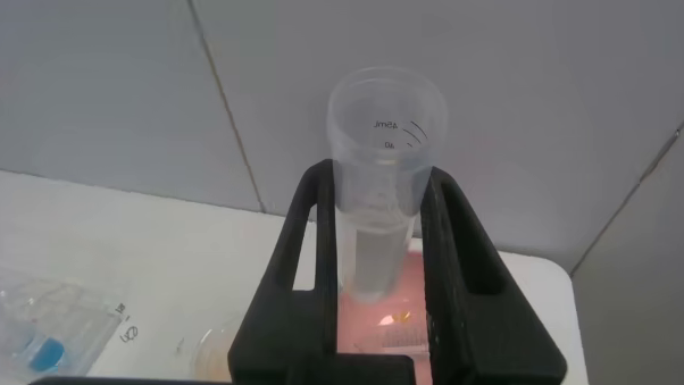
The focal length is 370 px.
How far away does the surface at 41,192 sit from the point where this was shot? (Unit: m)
Depth: 0.586 metres.

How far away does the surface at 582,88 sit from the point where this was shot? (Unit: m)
Depth: 0.282 metres.

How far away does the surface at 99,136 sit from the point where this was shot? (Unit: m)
Depth: 0.480 metres.

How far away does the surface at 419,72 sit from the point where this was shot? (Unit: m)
Depth: 0.304 metres.

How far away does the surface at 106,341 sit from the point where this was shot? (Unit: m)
Depth: 0.402 metres.

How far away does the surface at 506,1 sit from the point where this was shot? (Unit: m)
Depth: 0.250 metres.

